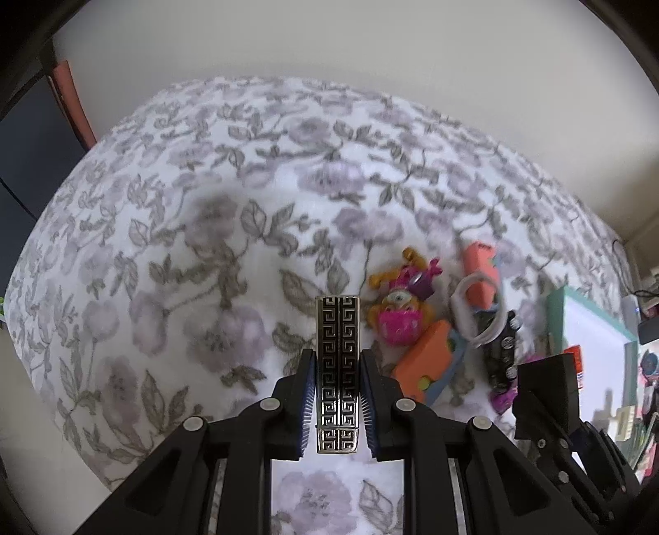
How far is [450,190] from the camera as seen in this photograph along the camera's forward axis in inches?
10.40

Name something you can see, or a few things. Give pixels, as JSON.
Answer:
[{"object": "black box", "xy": [548, 391]}]

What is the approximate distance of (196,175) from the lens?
0.252 m

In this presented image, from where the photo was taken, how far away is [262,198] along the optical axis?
0.788 feet

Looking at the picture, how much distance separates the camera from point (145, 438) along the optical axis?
145mm

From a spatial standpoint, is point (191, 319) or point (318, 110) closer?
point (191, 319)

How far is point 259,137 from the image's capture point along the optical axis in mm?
283

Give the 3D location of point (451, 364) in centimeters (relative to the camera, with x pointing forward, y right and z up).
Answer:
(17.3, 9.0, -5.7)

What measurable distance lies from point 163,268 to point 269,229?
112 mm

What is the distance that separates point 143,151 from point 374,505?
535 mm

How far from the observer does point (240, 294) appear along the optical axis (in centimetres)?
20.1

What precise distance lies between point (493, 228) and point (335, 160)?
202mm

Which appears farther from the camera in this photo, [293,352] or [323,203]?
[323,203]

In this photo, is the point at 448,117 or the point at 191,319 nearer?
the point at 191,319

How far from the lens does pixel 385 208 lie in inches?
9.67

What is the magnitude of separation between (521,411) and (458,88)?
488mm

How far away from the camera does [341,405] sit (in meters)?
0.111

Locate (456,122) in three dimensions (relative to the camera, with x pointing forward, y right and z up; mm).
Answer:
(342, 219, 300)
